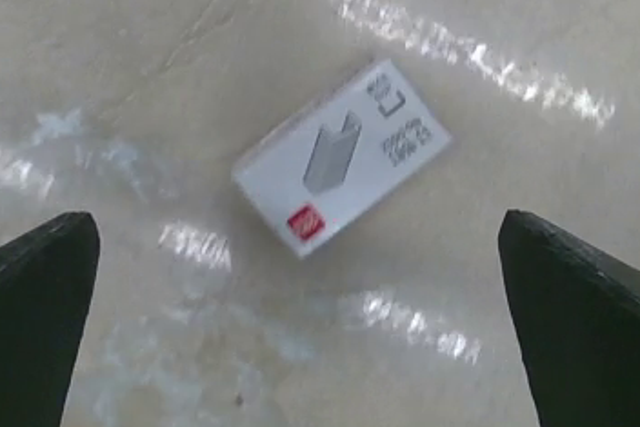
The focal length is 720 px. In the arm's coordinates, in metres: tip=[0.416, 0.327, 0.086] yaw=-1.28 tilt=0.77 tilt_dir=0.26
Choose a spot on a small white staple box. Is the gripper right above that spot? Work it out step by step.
Small white staple box: pixel (359, 140)
Spot straight below the gripper: (294, 189)
Offset right in the picture ≈ 0.018 m
Offset up in the picture ≈ 0.014 m
Picture right, in the arm's axes = (cos(yaw), sin(yaw)) = (cos(-1.28), sin(-1.28)) = (0.287, -0.958)
Picture up, in the arm's axes = (-sin(yaw), cos(yaw)) = (0.958, 0.287)
Move = offset right · picture right + offset up · picture up = 0.018 · (0.287, -0.958) + 0.014 · (0.958, 0.287) = (0.019, -0.013) m
New position = tip + move = (0.416, 0.327) + (0.019, -0.013) = (0.435, 0.314) m
Length of the move = √(0.019² + (-0.013)²) = 0.023 m
Lined up (within 0.02 m)? 0.023 ≥ 0.02, so no
